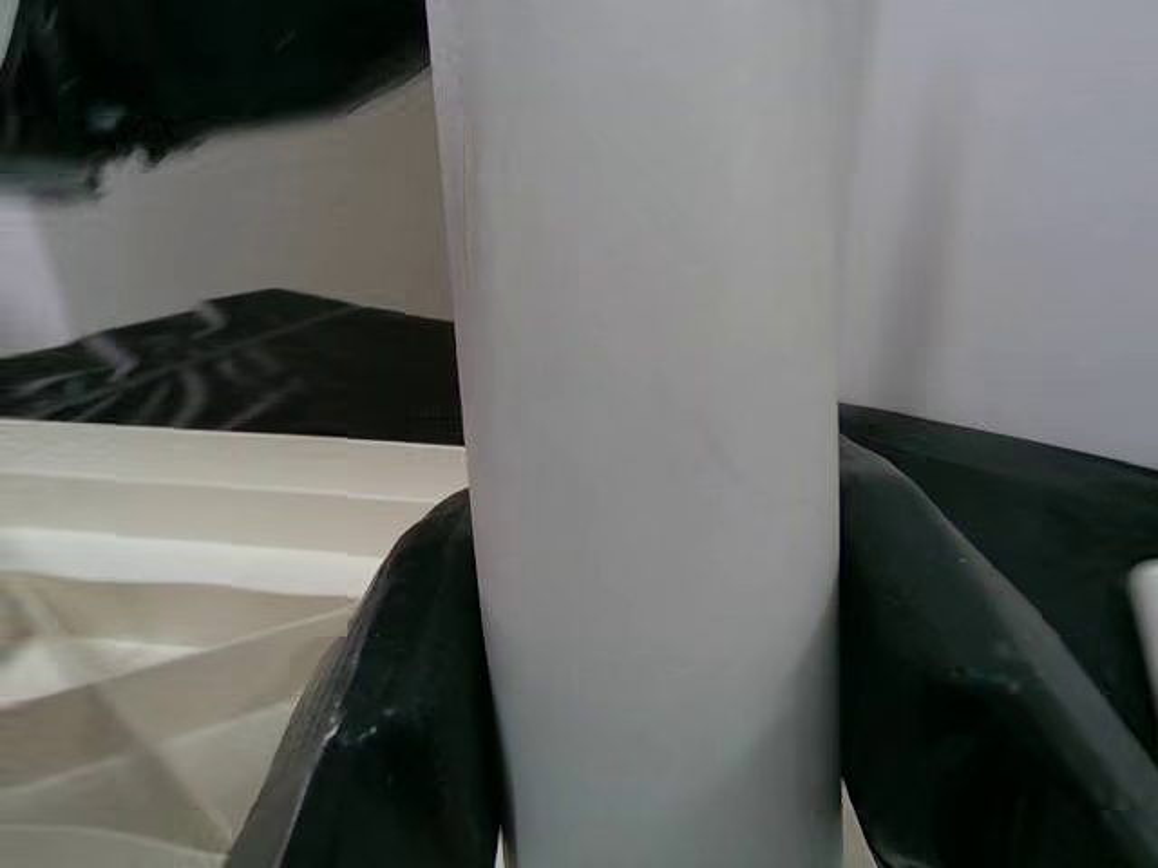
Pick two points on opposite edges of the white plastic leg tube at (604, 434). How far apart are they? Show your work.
Real size ≈ 3.2 cm
Opposite edges: (467, 434), (835, 434)
Apparent size = 835 - 467 = 368 px
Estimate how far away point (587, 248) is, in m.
0.058
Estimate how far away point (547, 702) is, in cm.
6.5
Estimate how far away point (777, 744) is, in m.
0.063
